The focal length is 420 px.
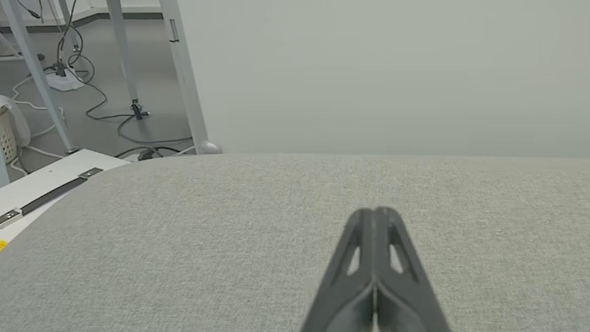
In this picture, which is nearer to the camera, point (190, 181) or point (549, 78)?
point (190, 181)

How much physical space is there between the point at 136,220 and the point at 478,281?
0.29 meters

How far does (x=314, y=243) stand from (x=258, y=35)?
329mm

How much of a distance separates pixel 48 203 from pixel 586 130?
2.937ft

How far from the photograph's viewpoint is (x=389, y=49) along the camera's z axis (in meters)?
0.53

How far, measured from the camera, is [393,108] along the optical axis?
573mm

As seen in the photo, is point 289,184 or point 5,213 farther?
point 5,213

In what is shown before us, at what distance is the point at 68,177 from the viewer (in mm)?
864

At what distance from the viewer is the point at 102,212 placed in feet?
1.32

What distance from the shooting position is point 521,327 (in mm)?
223

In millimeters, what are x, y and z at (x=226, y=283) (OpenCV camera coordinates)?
(-47, 82, 294)

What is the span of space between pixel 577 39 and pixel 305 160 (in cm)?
38.6

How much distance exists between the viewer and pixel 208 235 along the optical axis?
0.34 metres

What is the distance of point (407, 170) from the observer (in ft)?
1.34

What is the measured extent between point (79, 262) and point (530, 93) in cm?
55.4

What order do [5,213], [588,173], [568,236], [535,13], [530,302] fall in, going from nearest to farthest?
[530,302], [568,236], [588,173], [535,13], [5,213]

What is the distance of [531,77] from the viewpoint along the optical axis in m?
0.52

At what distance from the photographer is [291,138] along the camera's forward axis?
0.63m

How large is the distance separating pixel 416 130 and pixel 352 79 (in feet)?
0.39

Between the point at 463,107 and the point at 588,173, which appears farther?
the point at 463,107

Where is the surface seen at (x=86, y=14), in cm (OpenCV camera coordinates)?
(-125.5, -92.0, 276.0)

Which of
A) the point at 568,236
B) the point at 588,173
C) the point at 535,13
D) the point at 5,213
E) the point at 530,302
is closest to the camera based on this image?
the point at 530,302

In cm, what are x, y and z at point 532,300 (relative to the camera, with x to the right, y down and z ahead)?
(15.0, 8.5, 23.7)
